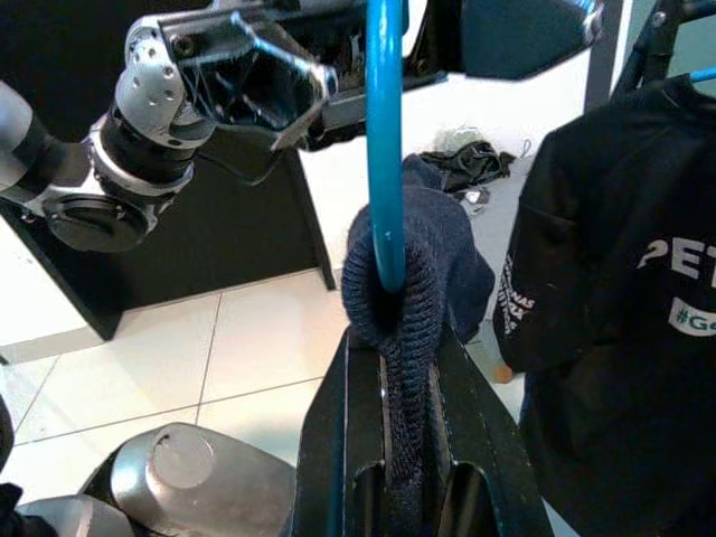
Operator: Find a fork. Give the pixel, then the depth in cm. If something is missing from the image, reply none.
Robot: none
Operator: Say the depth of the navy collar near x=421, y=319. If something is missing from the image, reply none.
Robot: 7.2 cm.
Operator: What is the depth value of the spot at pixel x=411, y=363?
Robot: 7.2 cm.
